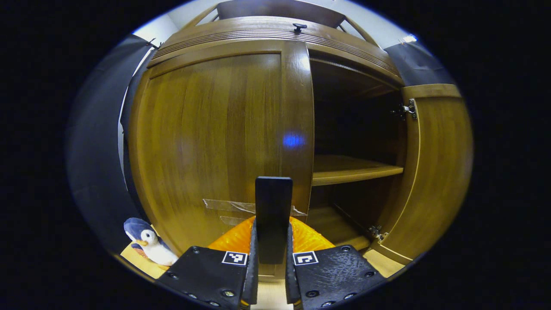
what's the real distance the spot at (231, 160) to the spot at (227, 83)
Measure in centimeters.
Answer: 9.5 cm.
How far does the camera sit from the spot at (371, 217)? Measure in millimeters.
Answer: 277 mm.
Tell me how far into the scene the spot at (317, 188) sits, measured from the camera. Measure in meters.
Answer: 0.528 m.
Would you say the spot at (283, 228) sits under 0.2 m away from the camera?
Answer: Yes.
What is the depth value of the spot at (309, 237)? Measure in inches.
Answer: 3.4 in.
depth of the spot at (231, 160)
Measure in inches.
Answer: 5.3 in.
